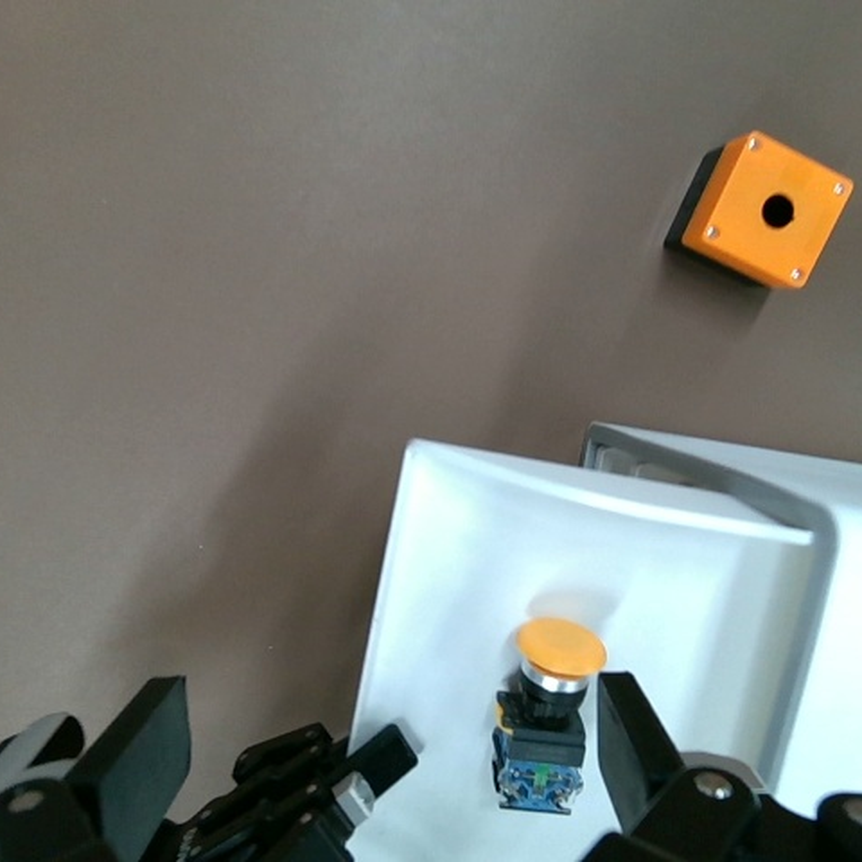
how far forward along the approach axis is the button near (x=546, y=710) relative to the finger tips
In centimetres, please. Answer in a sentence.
Moving straight along its axis, the tool tip reaches the level of the button near (x=546, y=710) after 11.1 centimetres.

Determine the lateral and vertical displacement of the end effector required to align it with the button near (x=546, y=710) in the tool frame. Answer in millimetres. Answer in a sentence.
To center the button near (x=546, y=710) on the tool axis, the gripper moves 56 millimetres right and 66 millimetres down.

